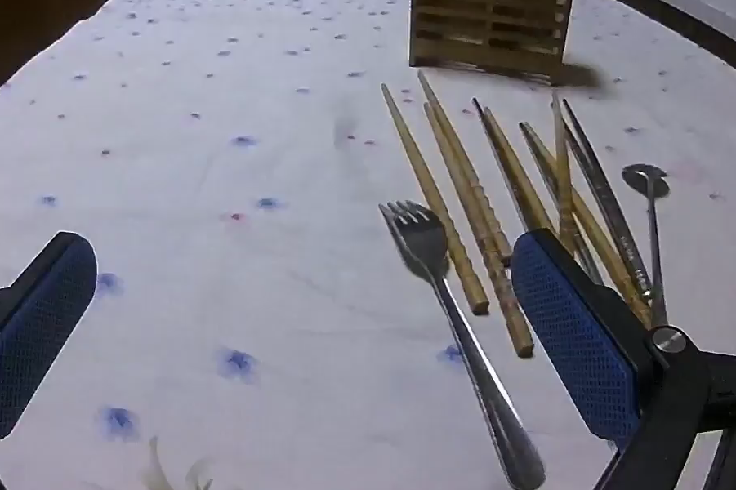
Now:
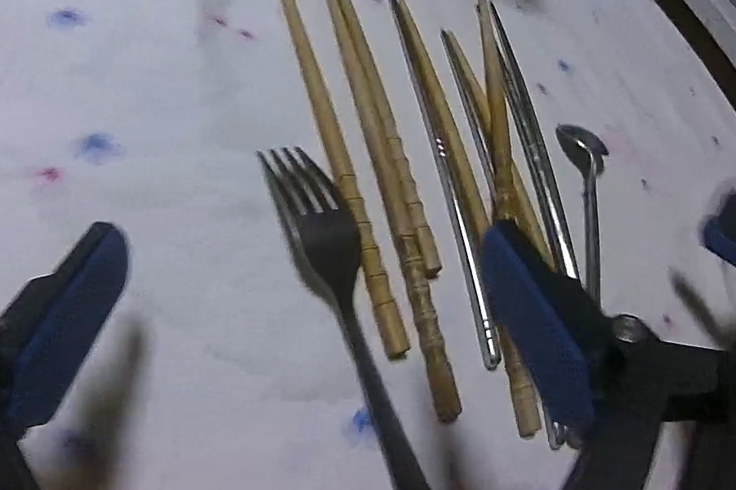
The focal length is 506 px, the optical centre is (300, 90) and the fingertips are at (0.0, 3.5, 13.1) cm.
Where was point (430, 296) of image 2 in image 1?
[505, 273]
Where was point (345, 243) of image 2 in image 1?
[436, 242]
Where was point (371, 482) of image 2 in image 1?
[463, 397]
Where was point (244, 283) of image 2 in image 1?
[372, 271]
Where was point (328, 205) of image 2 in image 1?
[422, 219]
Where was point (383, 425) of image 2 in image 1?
[471, 358]
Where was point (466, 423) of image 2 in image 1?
[540, 358]
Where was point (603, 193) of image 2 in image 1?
[663, 208]
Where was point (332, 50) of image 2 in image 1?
[432, 144]
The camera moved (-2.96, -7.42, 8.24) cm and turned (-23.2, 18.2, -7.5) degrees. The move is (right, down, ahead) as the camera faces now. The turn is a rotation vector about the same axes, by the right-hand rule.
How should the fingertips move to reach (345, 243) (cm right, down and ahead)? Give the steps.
Same point in image 1: (436, 242)
Lens distortion: small
With the camera's turn undone = (436, 242) rotated by (23.2, -18.2, 7.5) degrees = (262, 35)
Parallax in y = 35 - 243 = -208 px
Pixels from centre = 35 - 90 = -55 px
Depth = (focal length × move down - pixels from centre × move ahead) / parallax = (506 × (-7.42) - (-55) × 8.24) / (-208) = (-3754.52 - (-453.2)) / (-208) = -3301.32 / (-208) = 15.9 cm
Right of the camera ≈ 1.5 cm
Down from the camera ≈ 5.0 cm
Offset = (right, down, depth) - fingertips = (1.5, 5.0, 15.9) - (0.0, 3.5, 13.1) = (1.5, 1.5, 2.8) cm
Between the fingers? no
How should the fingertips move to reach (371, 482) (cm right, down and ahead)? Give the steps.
Same point in image 1: (463, 397)
Lens distortion: too large to triangulate
Estimated depth ≈ 11.7 cm
Right of the camera ≈ 2.1 cm
Down from the camera ≈ 11.8 cm
Offset = (right, down, depth) - fingertips = (2.1, 11.8, 11.7) - (0.0, 3.5, 13.1) = (2.1, 8.3, -1.4) cm
Between the fingers? no
